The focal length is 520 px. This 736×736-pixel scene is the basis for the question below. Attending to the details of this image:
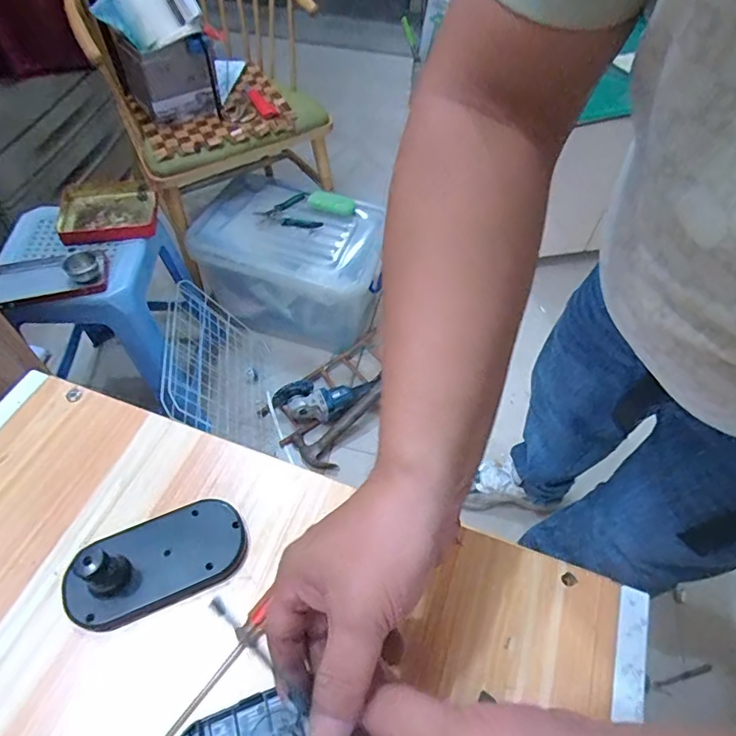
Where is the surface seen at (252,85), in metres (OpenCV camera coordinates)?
(-0.308, -0.753, 1.378)

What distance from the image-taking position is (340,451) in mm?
1247

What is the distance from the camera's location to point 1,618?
1.193 ft

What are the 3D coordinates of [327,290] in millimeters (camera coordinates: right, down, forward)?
(-95, -183, 1221)

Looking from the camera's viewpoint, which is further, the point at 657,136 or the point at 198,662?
the point at 198,662

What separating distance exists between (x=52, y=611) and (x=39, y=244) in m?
0.876

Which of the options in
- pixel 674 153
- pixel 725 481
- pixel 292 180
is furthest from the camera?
pixel 292 180

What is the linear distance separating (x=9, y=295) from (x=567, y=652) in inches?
38.80

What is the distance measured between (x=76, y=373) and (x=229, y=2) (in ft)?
3.502

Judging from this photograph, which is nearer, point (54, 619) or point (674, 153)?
point (674, 153)

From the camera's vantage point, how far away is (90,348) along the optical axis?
1455mm

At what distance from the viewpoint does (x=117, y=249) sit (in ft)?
3.286

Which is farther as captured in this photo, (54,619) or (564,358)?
(564,358)

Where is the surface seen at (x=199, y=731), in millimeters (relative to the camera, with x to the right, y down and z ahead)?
(-104, 224, 319)

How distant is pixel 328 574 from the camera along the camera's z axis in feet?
0.853

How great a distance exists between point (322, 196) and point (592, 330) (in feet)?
2.979

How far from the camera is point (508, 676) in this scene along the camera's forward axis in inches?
13.62

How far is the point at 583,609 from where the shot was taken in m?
0.373

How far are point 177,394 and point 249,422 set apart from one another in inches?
11.19

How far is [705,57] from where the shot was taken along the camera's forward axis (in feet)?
0.695

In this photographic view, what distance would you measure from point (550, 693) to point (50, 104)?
145.1 centimetres

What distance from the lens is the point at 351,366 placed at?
1403mm

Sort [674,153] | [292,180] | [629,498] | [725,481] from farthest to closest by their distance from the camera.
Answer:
[292,180] → [629,498] → [725,481] → [674,153]
